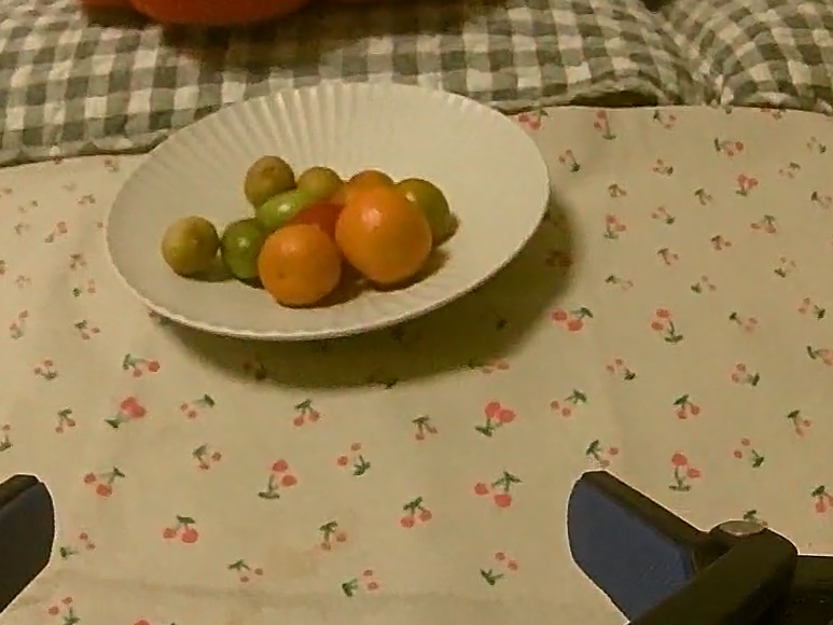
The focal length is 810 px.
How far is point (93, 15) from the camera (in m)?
0.56
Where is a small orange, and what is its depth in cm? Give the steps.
Location: (296, 260)
Opposite edges: (258, 264), (342, 264)
Size in the image = 342 - 258 = 84 px
Physical size ~ 3.6 cm
Depth = focal length * physical size / size in the image = 810 * 3.6 / 84 = 34.7 cm
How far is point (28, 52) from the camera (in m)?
0.54
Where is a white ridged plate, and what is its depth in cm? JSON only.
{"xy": [398, 128], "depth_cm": 44.6}
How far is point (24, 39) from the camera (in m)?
0.56
